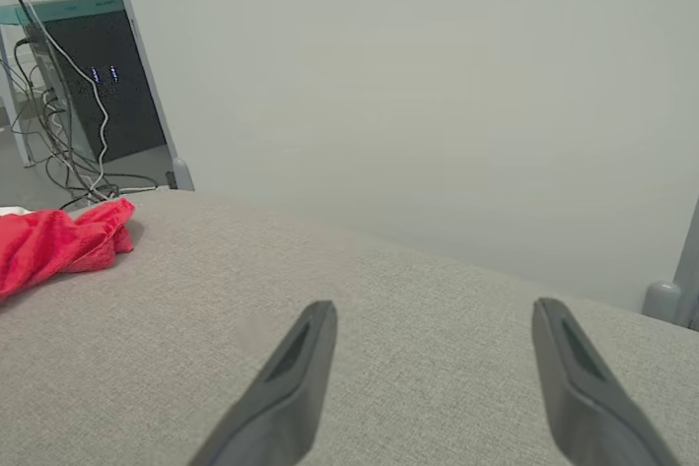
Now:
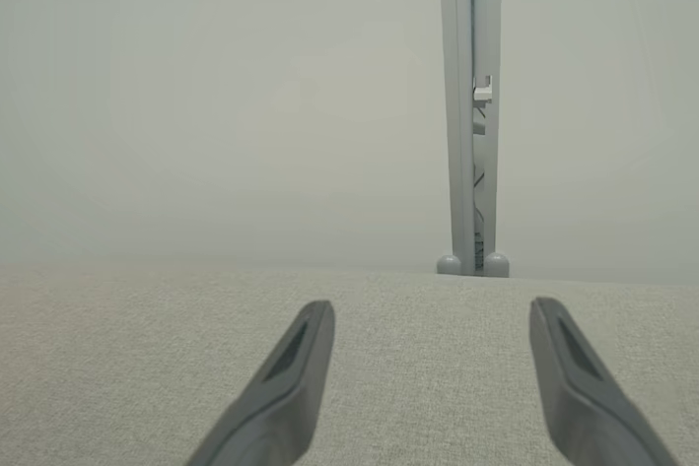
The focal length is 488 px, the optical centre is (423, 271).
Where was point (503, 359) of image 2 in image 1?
out of view
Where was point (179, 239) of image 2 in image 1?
[364, 195]
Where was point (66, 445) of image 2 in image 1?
out of view
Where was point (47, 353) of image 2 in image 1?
[225, 331]
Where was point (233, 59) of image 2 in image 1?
[466, 5]
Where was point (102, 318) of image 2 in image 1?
[285, 298]
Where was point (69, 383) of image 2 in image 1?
[241, 386]
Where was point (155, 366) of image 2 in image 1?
[336, 392]
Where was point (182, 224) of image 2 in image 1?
[370, 180]
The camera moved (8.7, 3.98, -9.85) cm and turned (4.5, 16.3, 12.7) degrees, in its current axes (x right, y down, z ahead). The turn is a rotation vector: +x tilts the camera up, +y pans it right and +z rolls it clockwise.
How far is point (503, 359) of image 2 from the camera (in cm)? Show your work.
Match in image 1: out of view, so can't triangulate
Depth ≈ 34.4 cm
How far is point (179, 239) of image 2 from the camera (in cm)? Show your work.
Match in image 1: (364, 195)
Lens distortion: small
Corrected for the turn = (364, 195) rotated by (-4.5, -16.3, -12.7) degrees = (203, 261)
Parallax in x = 203 − 179 = 24 px
Pixels from centre = 203 − 423 = -220 px
Depth = (focal length × move right − pixels from centre × move ahead) / parallax = (488 × 8.7 − (-220) × (-9.85)) / 24 = (4245.6 − 2167) / 24 = 2078.6 / 24 = 86.6 cm
